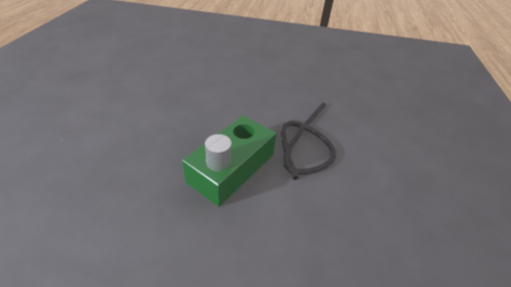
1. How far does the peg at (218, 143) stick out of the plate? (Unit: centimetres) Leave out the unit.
2
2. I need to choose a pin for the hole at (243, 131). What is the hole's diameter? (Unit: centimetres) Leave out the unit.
2
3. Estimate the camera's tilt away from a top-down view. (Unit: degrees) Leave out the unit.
46
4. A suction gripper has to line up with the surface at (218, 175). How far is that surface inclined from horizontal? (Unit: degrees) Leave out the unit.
3
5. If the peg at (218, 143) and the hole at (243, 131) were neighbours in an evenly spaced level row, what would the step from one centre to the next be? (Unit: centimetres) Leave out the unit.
5
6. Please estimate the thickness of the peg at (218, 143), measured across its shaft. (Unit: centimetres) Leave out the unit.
2
